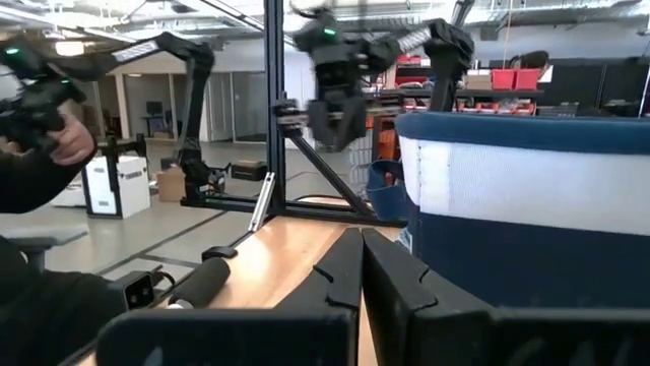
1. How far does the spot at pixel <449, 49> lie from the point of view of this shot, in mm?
669 millimeters.
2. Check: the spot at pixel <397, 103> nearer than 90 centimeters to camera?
Yes.
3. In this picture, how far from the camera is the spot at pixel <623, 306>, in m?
0.120 meters.
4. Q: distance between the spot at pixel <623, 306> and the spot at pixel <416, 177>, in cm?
8.8 centimeters.
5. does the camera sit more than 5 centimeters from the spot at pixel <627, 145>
Yes.
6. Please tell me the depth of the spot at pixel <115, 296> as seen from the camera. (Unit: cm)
39.7 centimeters.
